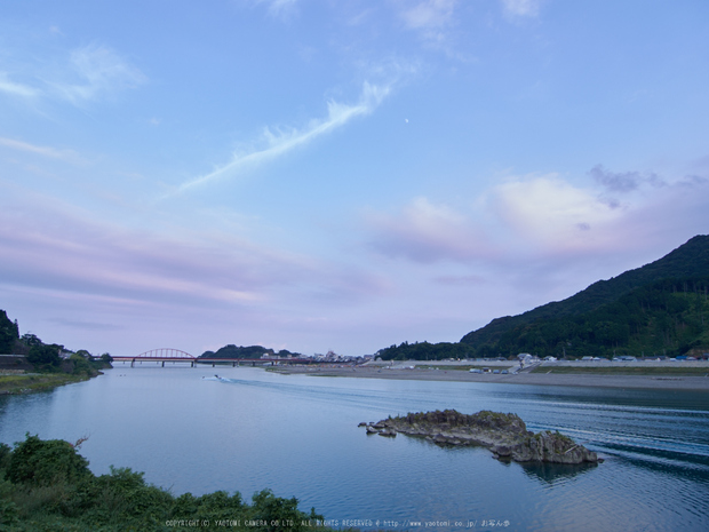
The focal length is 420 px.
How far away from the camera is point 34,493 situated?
49.2 feet

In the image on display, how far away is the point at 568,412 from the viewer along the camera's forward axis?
58199 mm

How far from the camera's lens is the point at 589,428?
152ft

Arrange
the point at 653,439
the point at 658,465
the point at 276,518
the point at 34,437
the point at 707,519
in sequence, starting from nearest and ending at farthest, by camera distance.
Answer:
the point at 276,518 → the point at 34,437 → the point at 707,519 → the point at 658,465 → the point at 653,439

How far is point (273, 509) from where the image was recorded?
14183 mm

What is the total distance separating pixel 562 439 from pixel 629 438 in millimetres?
10845

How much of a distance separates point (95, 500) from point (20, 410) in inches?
2155

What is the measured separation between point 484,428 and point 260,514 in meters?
35.4

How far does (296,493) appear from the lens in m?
26.5

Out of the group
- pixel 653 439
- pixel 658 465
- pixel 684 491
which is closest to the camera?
pixel 684 491

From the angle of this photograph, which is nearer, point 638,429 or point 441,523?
point 441,523

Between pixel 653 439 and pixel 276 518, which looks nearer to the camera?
pixel 276 518

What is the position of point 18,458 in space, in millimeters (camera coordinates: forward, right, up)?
(18550, -15549, -8882)

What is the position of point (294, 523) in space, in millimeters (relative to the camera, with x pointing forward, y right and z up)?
(14128, -2080, -8800)

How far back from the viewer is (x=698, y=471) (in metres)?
31.3

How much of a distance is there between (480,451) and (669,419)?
1107 inches

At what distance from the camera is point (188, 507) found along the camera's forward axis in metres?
16.2

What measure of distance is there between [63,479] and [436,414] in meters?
38.4

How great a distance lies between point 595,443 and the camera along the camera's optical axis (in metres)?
39.6

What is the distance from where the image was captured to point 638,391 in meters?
82.2

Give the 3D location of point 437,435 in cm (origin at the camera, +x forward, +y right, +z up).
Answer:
(4281, 838, -1728)

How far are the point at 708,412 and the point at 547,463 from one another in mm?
35402

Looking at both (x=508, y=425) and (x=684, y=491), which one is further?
(x=508, y=425)
